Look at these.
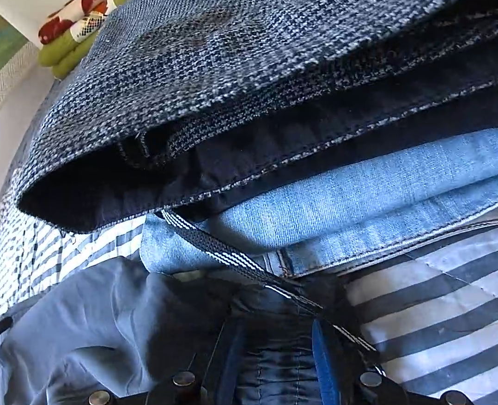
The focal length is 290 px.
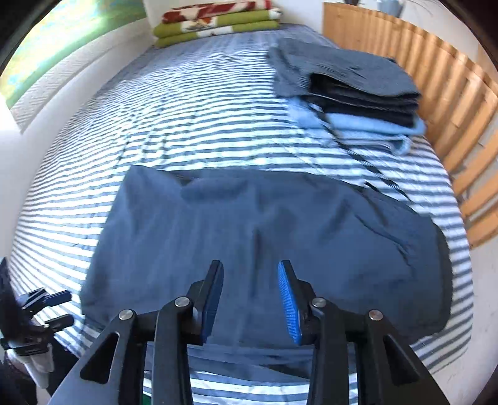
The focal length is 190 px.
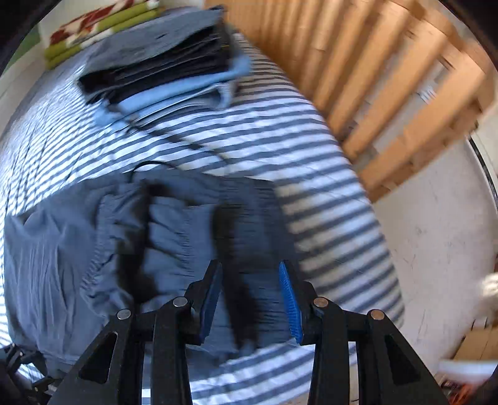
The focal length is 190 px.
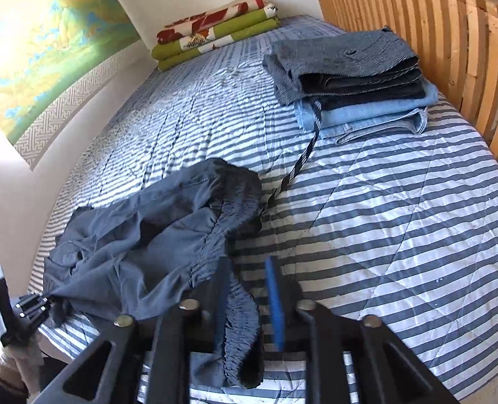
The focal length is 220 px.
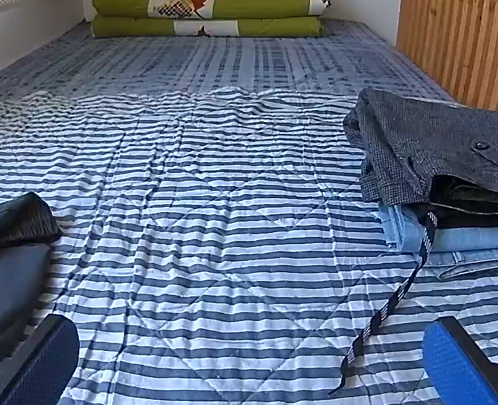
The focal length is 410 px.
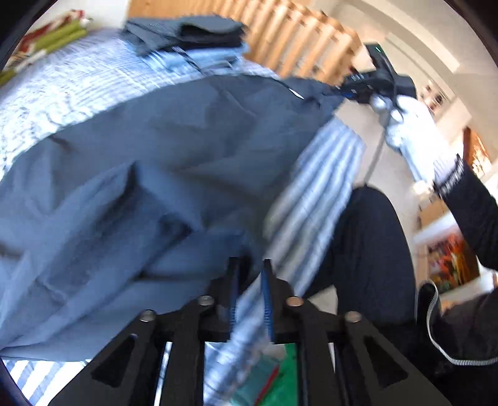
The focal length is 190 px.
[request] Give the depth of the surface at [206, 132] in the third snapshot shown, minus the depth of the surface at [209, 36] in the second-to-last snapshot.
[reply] -41.9 inches
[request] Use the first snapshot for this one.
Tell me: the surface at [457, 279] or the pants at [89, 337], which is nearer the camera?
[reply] The surface at [457, 279]
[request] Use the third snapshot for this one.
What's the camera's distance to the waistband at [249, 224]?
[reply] About 6.3 inches
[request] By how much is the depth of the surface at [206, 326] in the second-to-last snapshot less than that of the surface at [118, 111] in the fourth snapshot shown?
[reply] 26.9 inches
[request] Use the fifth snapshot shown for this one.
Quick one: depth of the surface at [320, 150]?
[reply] About 23.3 inches
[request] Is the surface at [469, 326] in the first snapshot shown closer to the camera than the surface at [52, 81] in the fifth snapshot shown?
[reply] Yes
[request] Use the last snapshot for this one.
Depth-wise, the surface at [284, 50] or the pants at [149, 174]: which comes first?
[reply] The pants at [149, 174]
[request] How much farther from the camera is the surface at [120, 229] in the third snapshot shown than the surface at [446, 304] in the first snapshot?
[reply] 2.3 inches
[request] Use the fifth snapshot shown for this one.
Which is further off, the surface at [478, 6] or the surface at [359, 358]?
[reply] The surface at [478, 6]
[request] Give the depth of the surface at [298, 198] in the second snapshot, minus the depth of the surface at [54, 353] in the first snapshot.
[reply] 3.3 inches
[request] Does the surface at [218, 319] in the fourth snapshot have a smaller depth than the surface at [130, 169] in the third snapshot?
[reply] Yes
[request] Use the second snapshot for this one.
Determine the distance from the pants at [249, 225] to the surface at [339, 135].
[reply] About 7.5 inches
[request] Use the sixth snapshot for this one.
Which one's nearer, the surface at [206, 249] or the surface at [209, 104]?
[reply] The surface at [206, 249]
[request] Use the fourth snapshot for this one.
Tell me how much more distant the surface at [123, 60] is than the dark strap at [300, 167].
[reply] About 29.0 inches
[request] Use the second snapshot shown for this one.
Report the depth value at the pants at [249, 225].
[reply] About 8.3 inches
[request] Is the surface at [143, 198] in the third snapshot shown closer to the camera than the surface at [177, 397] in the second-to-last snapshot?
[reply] Yes
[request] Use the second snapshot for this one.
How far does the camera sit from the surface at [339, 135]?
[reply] About 9.6 inches
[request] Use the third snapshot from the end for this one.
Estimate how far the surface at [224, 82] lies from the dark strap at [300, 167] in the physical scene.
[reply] About 17.4 inches
